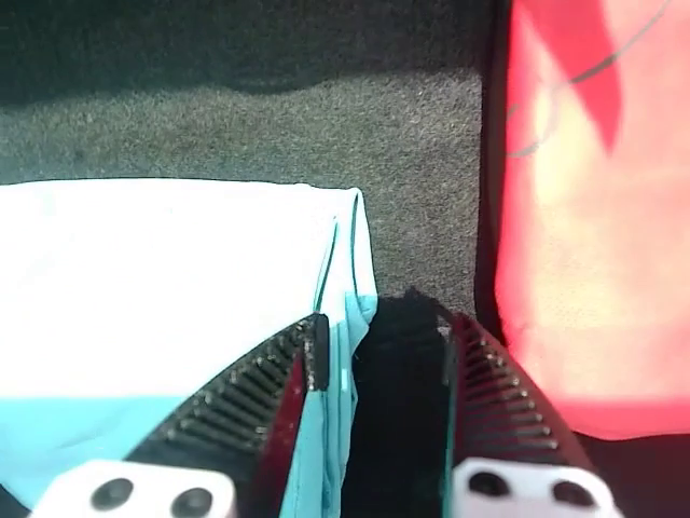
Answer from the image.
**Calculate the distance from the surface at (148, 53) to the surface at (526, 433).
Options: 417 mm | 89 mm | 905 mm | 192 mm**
192 mm

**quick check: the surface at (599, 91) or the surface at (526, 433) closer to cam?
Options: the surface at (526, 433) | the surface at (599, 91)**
the surface at (526, 433)

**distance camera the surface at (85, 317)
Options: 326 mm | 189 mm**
189 mm

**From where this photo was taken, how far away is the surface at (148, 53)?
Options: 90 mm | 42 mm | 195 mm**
195 mm

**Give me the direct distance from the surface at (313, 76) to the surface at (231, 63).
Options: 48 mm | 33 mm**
33 mm

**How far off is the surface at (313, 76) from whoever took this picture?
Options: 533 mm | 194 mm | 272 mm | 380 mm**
194 mm

